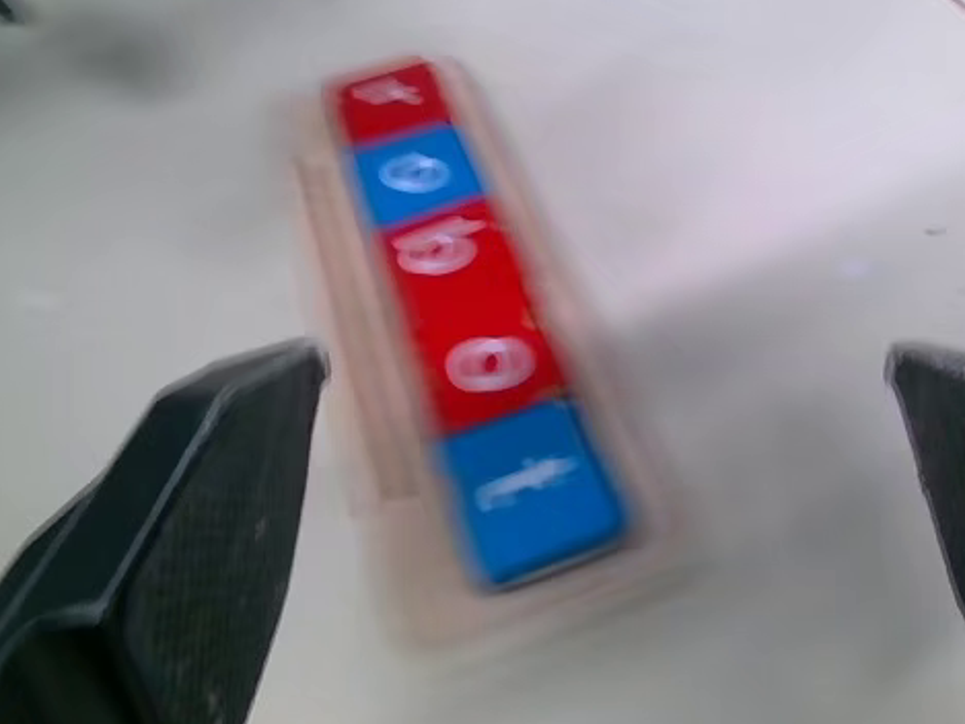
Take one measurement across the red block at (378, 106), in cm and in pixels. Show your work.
Physical span ≈ 3.1 cm
Edges: (336, 118), (440, 90)
Span in pixels = √((440 - 336)² + (118 - 90)²) = 108 px
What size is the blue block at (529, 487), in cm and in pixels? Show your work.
Physical span ≈ 3.2 cm
Edges: (505, 418), (557, 563)
Span in pixels = √((557 - 505)² + (563 - 418)²) = 154 px
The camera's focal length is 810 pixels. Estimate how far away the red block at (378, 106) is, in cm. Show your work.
Distance = focal length × physical span / span in pixels = 810 × 3.1 / 108 = 23.2 cm
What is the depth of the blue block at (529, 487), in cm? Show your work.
Distance = focal length × physical span / span in pixels = 810 × 3.2 / 154 = 16.8 cm
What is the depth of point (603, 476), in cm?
16.8
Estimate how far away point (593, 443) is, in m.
0.17
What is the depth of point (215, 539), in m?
0.07
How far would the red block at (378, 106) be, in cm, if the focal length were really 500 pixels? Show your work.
Distance = focal length × physical span / span in pixels = 500 × 3.1 / 108 = 14.4 cm
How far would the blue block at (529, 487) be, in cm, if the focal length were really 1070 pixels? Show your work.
Distance = focal length × physical span / span in pixels = 1070 × 3.2 / 154 = 22.2 cm
